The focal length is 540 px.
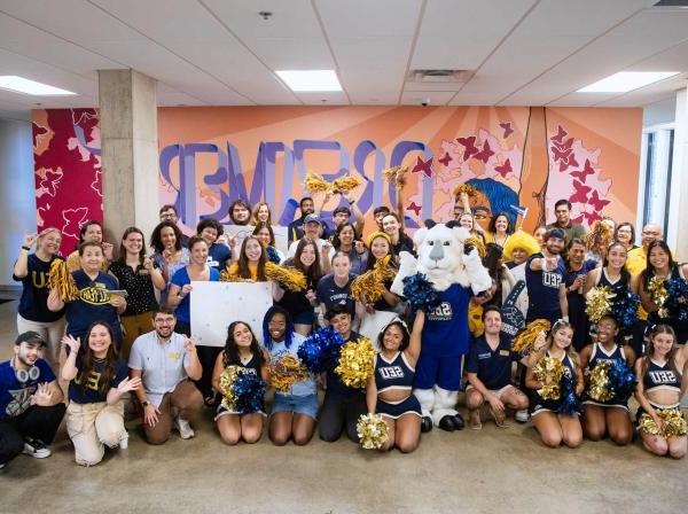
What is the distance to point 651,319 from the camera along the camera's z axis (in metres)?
4.29

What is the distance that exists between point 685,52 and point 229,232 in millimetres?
4466

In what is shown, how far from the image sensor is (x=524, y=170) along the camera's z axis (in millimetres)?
7695

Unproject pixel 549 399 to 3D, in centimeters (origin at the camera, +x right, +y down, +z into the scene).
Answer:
(145, 101, 384)

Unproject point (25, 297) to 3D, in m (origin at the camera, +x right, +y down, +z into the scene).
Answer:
(-2.42, 0.31, 4.14)

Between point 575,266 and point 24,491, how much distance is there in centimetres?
433

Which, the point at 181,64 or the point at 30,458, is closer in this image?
the point at 30,458

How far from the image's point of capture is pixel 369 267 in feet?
14.6

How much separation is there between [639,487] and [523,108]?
222 inches

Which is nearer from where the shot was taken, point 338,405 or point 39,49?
point 338,405

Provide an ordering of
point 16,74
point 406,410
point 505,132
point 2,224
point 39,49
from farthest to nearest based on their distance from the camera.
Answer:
point 2,224, point 505,132, point 16,74, point 39,49, point 406,410

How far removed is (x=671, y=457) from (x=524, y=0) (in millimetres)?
3098

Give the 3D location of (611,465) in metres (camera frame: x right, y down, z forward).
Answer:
(1.71, 1.33, 3.47)

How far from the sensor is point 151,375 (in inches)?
151

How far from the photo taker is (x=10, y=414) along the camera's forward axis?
3480 mm

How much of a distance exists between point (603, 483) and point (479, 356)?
119 cm

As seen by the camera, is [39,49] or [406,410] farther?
[39,49]

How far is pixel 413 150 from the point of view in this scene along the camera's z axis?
7.71 m

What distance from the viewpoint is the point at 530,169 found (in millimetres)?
7695

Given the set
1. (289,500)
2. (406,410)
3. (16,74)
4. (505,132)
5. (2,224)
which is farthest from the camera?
(2,224)

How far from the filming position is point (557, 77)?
566cm

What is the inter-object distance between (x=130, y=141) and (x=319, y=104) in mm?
3008

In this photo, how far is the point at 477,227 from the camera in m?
5.38
